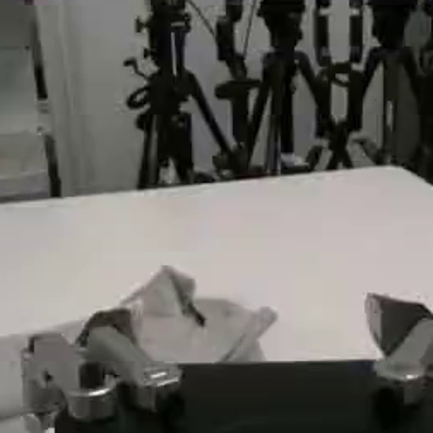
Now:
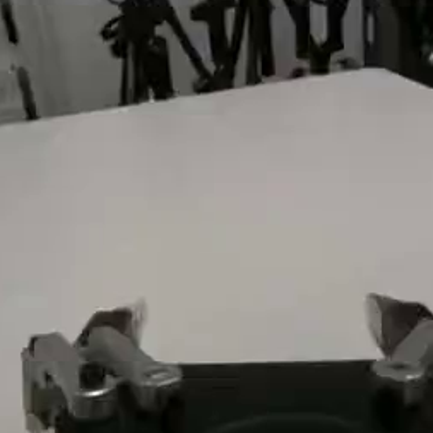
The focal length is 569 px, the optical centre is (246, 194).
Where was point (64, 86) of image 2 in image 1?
[88, 154]
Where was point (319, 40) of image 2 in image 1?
[338, 119]
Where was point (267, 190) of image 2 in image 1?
[279, 299]
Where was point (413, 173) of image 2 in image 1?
[425, 290]
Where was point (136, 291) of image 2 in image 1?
hidden
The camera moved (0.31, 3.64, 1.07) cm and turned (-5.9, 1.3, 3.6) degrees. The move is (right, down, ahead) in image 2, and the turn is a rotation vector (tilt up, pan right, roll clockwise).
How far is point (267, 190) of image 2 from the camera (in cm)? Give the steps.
In image 1: (279, 299)
Lens distortion: small
Corrected for the turn = (279, 299) rotated by (5.9, -1.3, -3.6) degrees = (270, 237)
Shift in y = 237 - 190 = 47 px
Pixels from centre = 237 - 194 = 43 px
Depth = (focal length × move down - pixels from centre × move ahead) / shift = (569 × 3.64 - 43 × 1.07) / 47 = (2071.16 - 46.01) / 47 = 2025.15 / 47 = 43.1 cm
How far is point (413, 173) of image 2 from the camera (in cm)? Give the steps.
In image 1: (425, 290)
Lens distortion: small
Corrected for the turn = (425, 290) rotated by (5.9, -1.3, -3.6) degrees = (413, 219)
Shift in y = 219 - 173 = 46 px
Pixels from centre = 219 - 194 = 25 px
Depth = (focal length × move down - pixels from centre × move ahead) / shift = (569 × 3.64 - 25 × 1.07) / 46 = (2071.16 - 26.75) / 46 = 2044.41 / 46 = 44.4 cm
